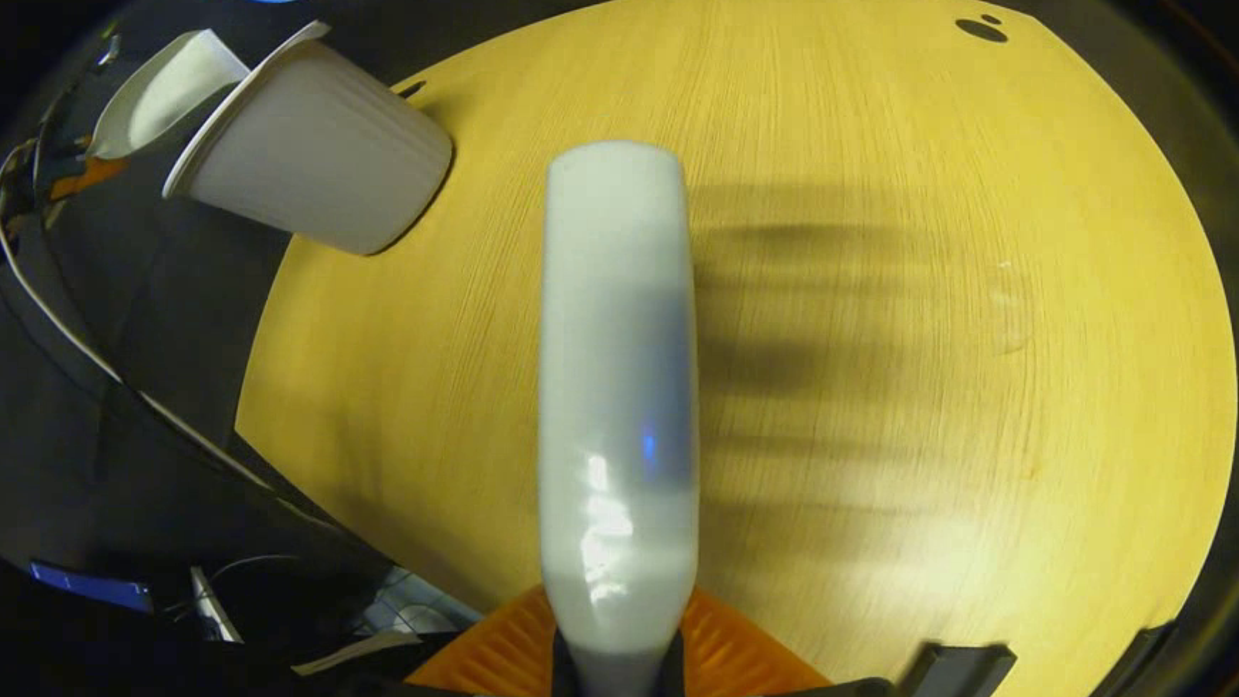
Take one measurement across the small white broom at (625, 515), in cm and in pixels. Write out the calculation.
True span ≈ 3.5 cm
Opposite edges: (539, 515), (698, 515)
Span in the image = 698 − 539 = 159 px
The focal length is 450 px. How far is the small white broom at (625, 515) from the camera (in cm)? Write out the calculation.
Distance = focal length × true span / span in the image = 450 × 3.5 / 159 = 9.9 cm
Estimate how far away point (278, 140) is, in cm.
21.2
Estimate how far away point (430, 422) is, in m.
0.34
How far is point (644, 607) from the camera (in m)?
0.09
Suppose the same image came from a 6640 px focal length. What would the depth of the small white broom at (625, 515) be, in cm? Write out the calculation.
Distance = focal length × true span / span in the image = 6640 × 3.5 / 159 = 146.2 cm
